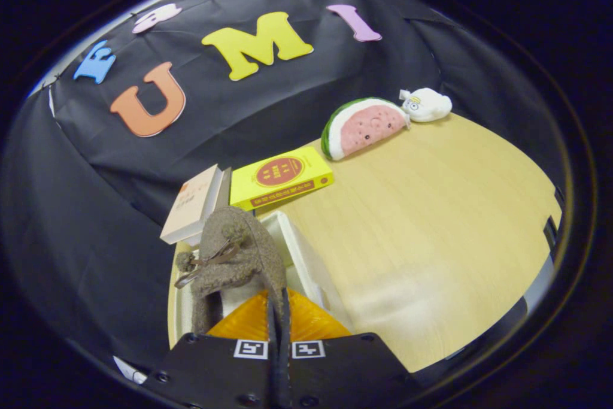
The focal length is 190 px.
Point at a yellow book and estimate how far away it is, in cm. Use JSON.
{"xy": [281, 176], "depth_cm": 48.9}
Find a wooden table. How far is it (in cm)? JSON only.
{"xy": [425, 225], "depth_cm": 29.7}
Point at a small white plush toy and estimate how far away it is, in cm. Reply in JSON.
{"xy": [426, 104], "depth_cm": 41.4}
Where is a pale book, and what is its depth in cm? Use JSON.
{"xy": [194, 204], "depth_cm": 47.8}
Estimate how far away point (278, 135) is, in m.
0.739
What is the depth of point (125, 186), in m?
0.698
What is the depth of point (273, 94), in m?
0.618
